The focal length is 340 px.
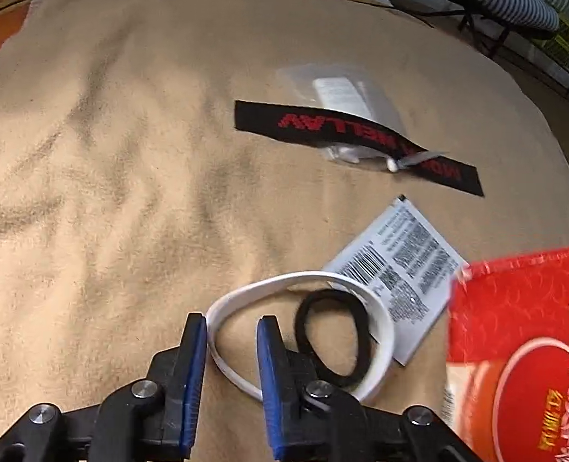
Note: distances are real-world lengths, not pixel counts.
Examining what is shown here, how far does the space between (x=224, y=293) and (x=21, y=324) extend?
0.090 meters

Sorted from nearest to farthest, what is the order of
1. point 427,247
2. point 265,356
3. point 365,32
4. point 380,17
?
point 265,356
point 427,247
point 365,32
point 380,17

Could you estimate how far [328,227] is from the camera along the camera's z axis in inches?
6.52

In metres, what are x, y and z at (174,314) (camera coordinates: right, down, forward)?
(-0.043, 0.034, 0.126)

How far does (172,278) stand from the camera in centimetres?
13.3

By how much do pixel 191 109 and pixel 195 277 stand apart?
0.098 meters

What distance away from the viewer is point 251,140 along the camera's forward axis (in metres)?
0.176

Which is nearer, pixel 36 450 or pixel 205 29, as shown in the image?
pixel 36 450

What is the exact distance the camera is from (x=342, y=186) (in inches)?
7.11

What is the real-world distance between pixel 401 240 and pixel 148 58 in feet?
0.632

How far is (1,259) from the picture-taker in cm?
11.3

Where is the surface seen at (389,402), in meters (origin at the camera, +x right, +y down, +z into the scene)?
(0.050, 0.076, 0.133)

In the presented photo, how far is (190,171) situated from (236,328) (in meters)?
0.078

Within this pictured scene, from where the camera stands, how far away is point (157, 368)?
0.282 ft

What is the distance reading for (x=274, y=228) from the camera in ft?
0.514

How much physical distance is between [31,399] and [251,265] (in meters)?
0.112

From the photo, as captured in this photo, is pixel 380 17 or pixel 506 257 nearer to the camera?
pixel 506 257

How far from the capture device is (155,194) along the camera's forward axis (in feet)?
0.481

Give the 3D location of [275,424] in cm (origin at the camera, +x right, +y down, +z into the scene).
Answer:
(-0.1, 4.5, 6.9)

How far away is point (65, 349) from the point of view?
0.349 ft

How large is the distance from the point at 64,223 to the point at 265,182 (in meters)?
0.099

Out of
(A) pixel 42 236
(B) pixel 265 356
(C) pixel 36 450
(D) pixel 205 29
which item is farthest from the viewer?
(D) pixel 205 29

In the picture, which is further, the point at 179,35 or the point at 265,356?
the point at 179,35
